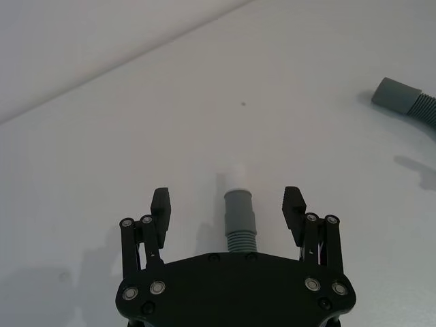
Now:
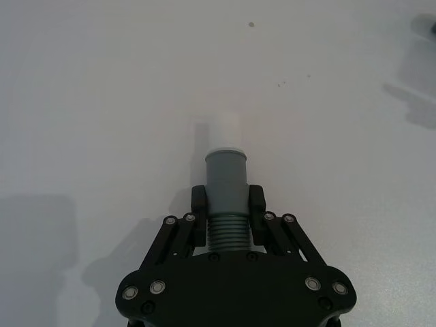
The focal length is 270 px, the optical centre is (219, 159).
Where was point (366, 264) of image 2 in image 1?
hidden
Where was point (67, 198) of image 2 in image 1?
hidden
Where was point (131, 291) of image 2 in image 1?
on the gripper
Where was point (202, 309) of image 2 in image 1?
on the gripper
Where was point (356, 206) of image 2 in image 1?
hidden
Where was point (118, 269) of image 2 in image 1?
hidden
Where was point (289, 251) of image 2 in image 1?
on the gripper
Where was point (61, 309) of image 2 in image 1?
hidden
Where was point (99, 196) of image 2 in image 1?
hidden
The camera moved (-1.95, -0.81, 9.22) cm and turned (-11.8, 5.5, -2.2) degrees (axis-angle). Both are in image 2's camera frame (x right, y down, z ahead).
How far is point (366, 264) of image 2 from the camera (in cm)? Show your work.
Same point in image 1: hidden, so can't triangulate
Estimated depth ≈ 17.2 cm
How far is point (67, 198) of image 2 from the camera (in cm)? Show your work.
Same point in image 1: hidden, so can't triangulate
Estimated depth ≈ 18.0 cm
